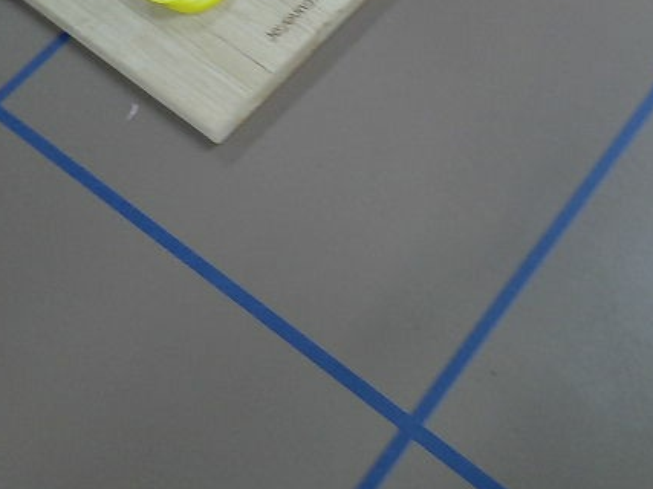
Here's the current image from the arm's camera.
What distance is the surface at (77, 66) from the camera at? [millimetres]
556
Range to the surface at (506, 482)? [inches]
15.8
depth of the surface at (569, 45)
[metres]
0.517
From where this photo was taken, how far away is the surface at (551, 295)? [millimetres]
443
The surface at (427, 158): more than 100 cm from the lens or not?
No
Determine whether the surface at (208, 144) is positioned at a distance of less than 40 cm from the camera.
No
